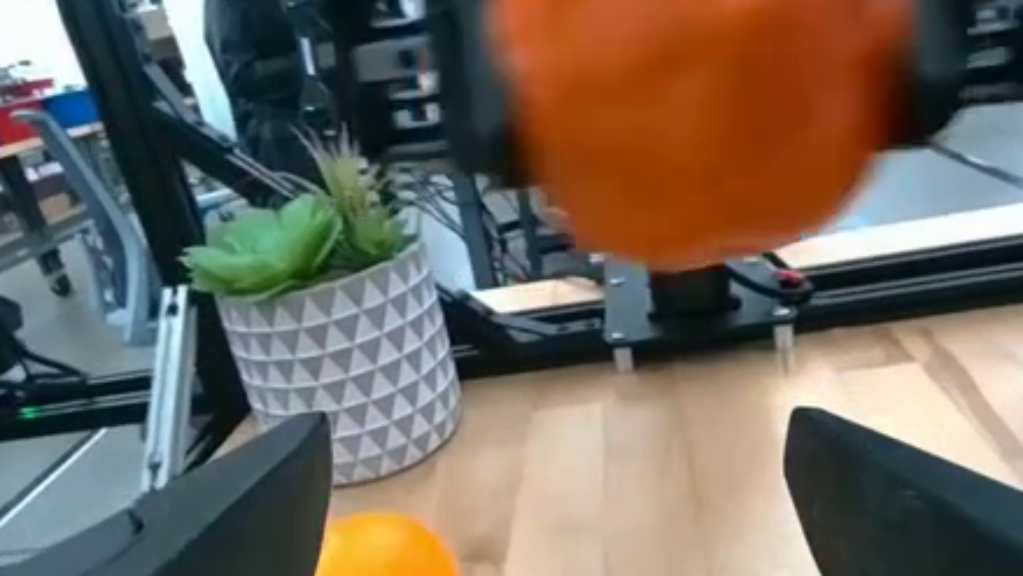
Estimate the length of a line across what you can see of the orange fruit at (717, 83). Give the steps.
Physical size ≈ 6.6 cm
Opposite edges: (511, 83), (900, 83)
Size in pixels = 900 - 511 = 389 px
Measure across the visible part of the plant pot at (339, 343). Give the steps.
Physical size ≈ 12.4 cm
Opposite edges: (249, 402), (449, 347)
Size in pixels = sqrt((449 - 249)^2 + (402 - 347)^2) = 207 px
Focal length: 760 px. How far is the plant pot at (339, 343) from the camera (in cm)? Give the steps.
Distance = focal length * physical size / size in pixels = 760 * 12.4 / 207 = 45.5 cm
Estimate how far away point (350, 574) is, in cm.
27.8
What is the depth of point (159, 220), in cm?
54.3
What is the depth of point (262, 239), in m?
0.432
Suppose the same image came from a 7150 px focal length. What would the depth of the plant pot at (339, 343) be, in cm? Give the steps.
Distance = focal length * physical size / size in pixels = 7150 * 12.4 / 207 = 428.3 cm
